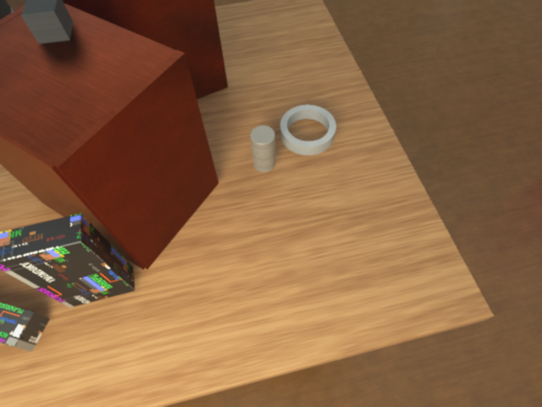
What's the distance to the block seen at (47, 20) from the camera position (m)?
0.408

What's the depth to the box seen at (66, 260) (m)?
0.421

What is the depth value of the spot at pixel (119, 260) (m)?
0.507

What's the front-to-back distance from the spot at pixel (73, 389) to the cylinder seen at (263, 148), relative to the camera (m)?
0.111

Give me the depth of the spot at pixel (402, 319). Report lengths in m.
0.511

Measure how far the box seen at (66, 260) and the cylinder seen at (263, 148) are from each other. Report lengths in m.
0.316

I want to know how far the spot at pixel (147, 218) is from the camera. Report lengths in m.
0.498

